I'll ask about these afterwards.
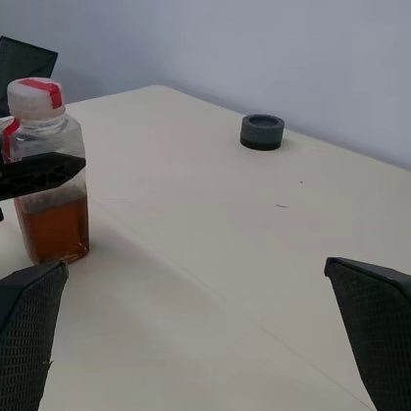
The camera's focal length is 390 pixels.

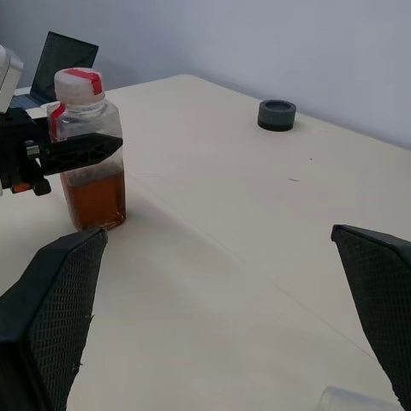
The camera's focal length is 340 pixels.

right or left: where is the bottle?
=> Left
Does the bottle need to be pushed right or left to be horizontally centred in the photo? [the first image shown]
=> Right
